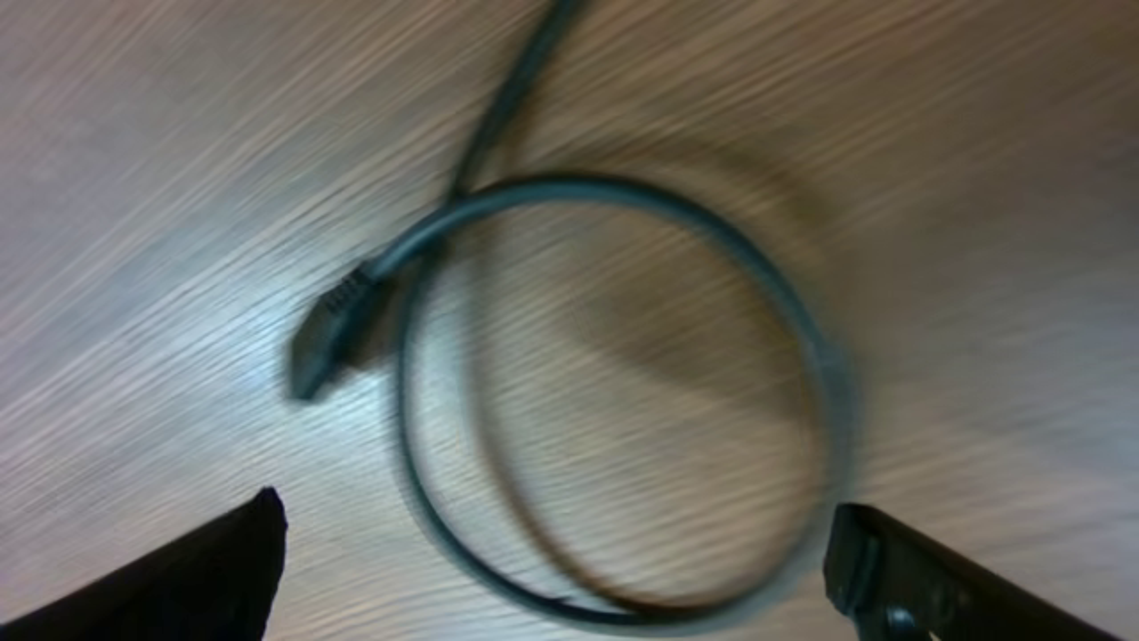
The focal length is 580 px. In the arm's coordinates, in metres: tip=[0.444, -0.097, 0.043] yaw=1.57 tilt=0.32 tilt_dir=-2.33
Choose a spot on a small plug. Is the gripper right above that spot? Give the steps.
Small plug: pixel (330, 335)
Where the gripper would land: (612, 416)
Offset right in the picture ≈ -0.076 m
Offset up in the picture ≈ 0.017 m
Picture right, in the arm's axes = (cos(yaw), sin(yaw)) = (cos(1.57), sin(1.57)) = (0.001, 1.000)
Picture up, in the arm's axes = (-sin(yaw), cos(yaw)) = (-1.000, 0.001)
Move = offset right * picture right + offset up * picture up = -0.076 * (0.001, 1.000) + 0.017 * (-1.000, 0.001) = (-0.017, -0.076) m
Goal = tip + move = (0.444, -0.097) + (-0.017, -0.076) = (0.427, -0.173) m
Distance to move = sqrt((-0.017)^2 + (-0.076)^2) = 0.078 m
Lined up (within 0.02 m)? 0.078 >= 0.02, so no
